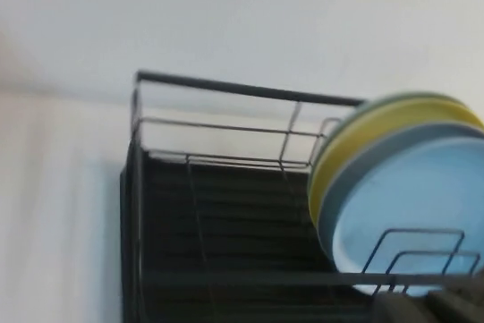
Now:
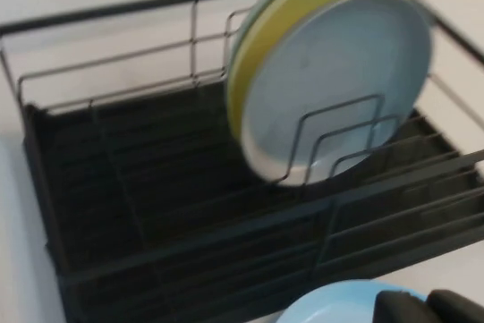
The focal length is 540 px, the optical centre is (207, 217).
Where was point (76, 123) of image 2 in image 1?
[172, 170]
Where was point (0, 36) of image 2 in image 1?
[139, 79]
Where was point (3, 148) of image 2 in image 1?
[104, 176]
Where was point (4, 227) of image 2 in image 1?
[89, 239]
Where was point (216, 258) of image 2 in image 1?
[268, 314]
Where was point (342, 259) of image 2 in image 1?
out of view
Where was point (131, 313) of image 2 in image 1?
out of view
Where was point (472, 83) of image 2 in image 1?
out of view
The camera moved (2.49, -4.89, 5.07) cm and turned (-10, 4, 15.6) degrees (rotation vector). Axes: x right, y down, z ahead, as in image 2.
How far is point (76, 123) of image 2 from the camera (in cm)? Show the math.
Same point in image 1: (172, 170)
Lens distortion: small
Without the rotation = (172, 170) rotated by (10, -4, -15.6) degrees = (108, 90)
Parallax in y = 90 − 123 = -33 px
Pixels from centre = 90 − 217 = -127 px
Depth = (focal length × move down − pixels from centre × move ahead) / parallax = (540 × (-4.89) − (-127) × 5.07) / (-33) = (-2640.6 − (-643.89)) / (-33) = -1996.71 / (-33) = 60.5 cm
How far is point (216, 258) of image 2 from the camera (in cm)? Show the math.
Same point in image 1: (268, 314)
Lens distortion: small
Without the rotation = (268, 314) rotated by (10, -4, -15.6) degrees = (241, 205)
Parallax in y = 205 − 258 = -53 px
Pixels from centre = 205 − 217 = -12 px
Depth = (focal length × move down − pixels from centre × move ahead) / parallax = (540 × (-4.89) − (-12) × 5.07) / (-53) = (-2640.6 − (-60.84)) / (-53) = -2579.76 / (-53) = 48.7 cm
